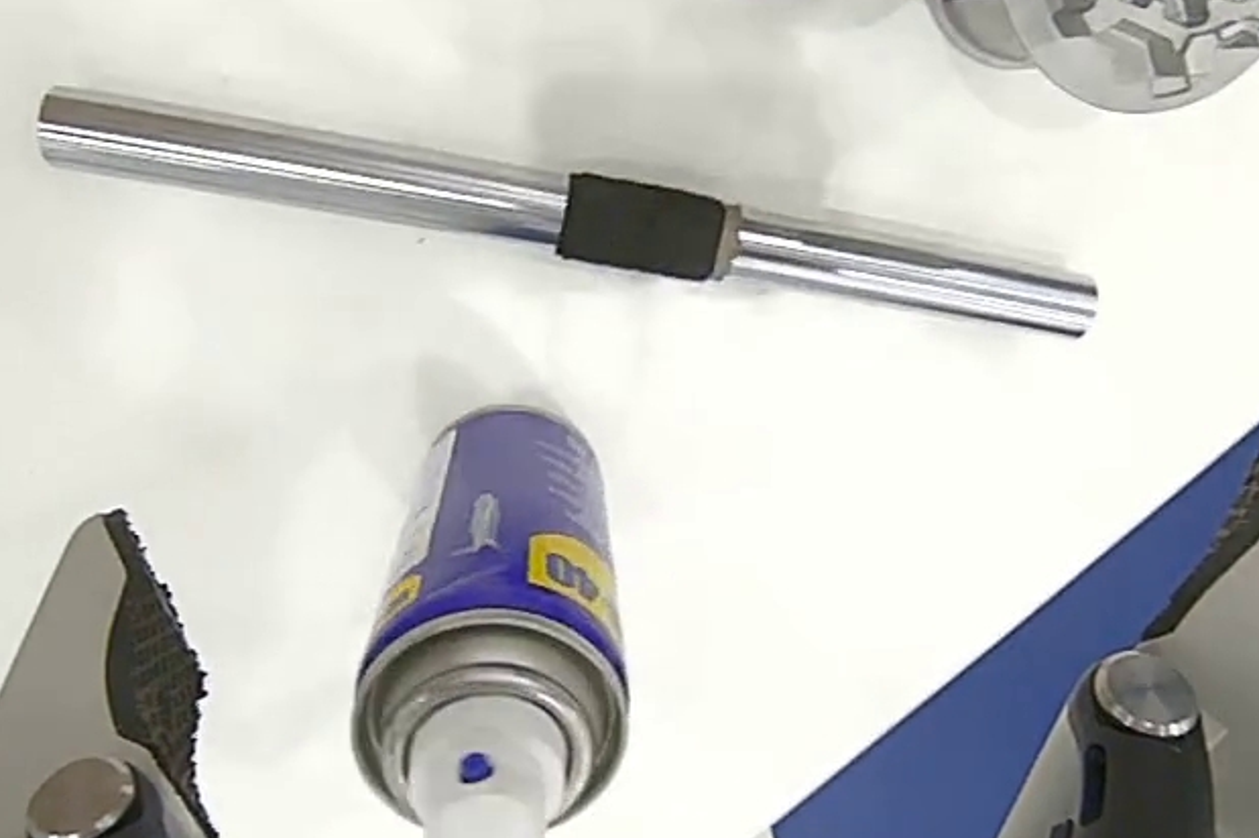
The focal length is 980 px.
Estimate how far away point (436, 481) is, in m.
0.20
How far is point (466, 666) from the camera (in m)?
0.14
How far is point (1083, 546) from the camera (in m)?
0.27
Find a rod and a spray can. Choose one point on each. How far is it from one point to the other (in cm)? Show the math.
Rod: at (98, 133), depth ≈ 18.6 cm
Spray can: at (497, 670), depth ≈ 14.2 cm
Gap across the image ≈ 12.8 cm
Depth gap = 18.6 - 14.2 = 4.4 cm
Straight-line distance = √(gap across the image² + depth gap²) = √(12.8² + 4.4²) = 13.5 cm
